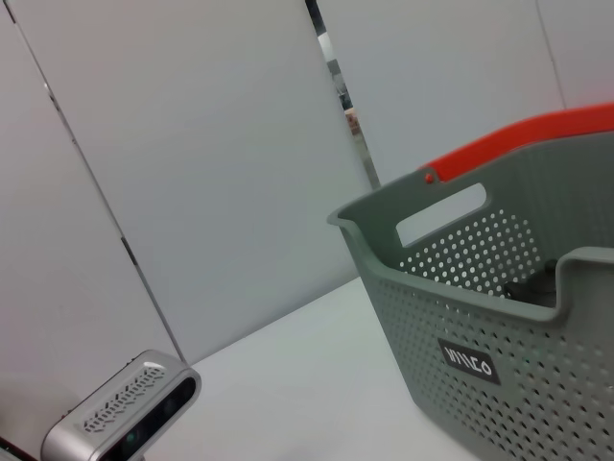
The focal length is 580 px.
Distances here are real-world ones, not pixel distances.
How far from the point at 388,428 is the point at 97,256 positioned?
485mm

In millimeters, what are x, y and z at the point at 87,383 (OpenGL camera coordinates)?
(-315, -212, -820)

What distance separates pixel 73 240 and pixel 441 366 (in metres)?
0.571

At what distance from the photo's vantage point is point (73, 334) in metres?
0.808

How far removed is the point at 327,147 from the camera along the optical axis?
0.913m

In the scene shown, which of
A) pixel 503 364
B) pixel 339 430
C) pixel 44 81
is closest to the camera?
pixel 503 364

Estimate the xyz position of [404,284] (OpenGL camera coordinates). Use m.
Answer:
(0.062, -0.035, -0.392)

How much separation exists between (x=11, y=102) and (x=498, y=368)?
0.689 meters

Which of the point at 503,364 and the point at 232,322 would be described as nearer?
the point at 503,364

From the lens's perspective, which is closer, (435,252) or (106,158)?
(435,252)

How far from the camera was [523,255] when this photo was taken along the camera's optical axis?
0.602 m

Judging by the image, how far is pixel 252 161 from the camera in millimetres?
873

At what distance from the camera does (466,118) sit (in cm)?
71.6

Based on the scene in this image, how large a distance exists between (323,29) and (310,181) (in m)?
0.230

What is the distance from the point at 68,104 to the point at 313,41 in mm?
362

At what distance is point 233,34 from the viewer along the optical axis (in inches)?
33.11

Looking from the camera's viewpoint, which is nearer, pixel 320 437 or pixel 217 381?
pixel 320 437

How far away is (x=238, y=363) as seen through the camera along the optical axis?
79.5 centimetres

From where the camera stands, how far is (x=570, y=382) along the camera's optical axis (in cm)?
29.5

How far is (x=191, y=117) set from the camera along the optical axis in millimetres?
834

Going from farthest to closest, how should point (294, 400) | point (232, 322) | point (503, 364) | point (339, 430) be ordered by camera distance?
point (232, 322), point (294, 400), point (339, 430), point (503, 364)

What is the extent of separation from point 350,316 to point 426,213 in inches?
8.26

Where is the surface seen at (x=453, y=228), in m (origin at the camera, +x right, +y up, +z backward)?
(0.139, 0.004, -0.578)
